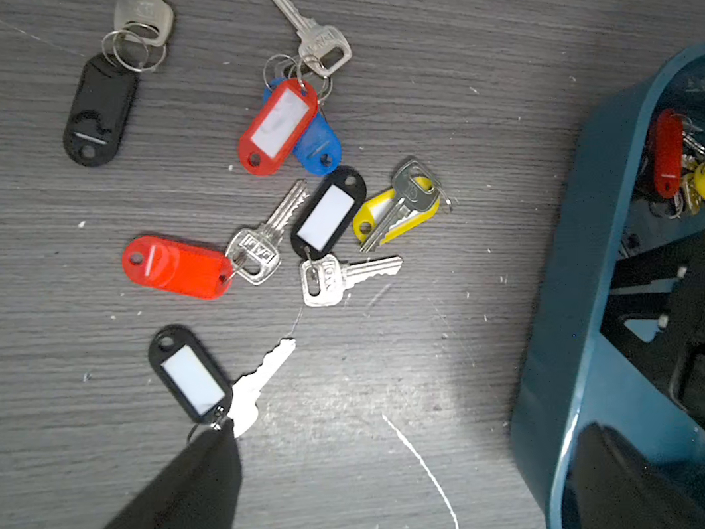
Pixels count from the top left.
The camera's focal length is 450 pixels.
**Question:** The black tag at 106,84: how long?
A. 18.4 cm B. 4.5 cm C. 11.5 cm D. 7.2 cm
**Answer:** B

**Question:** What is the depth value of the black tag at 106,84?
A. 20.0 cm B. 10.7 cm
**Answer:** A

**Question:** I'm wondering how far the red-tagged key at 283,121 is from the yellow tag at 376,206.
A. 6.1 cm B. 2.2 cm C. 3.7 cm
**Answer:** A

